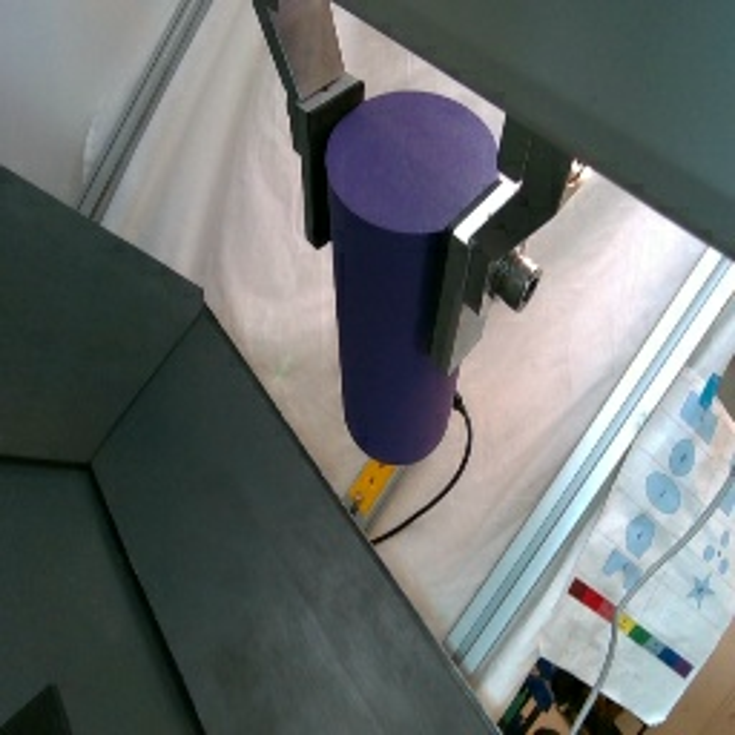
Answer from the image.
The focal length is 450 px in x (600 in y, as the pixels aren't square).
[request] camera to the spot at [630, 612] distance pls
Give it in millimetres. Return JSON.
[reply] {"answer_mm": 487}
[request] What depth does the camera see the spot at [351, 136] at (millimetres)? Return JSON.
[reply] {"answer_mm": 129}
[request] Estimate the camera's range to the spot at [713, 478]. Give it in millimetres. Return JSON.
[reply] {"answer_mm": 477}
